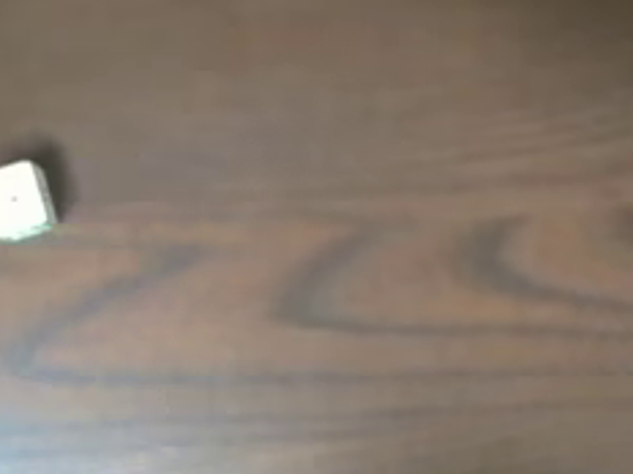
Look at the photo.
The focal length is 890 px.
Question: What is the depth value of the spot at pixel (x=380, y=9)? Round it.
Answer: Approximately 46 cm.

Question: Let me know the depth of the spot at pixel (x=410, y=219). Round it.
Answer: I'd estimate 45 cm.

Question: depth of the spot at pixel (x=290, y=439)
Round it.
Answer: The spot at pixel (x=290, y=439) sits about 44 cm away.

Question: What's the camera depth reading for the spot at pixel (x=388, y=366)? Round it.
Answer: Somewhere near 44 cm.

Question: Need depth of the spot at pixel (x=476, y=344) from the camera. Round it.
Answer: It's roughly 45 cm from the lens.

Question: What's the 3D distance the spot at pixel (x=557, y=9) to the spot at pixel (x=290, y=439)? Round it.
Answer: roughly 26 cm

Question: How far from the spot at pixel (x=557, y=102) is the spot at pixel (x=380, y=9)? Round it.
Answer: My estimate is 10 cm.

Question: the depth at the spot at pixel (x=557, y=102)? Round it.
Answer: About 46 cm.

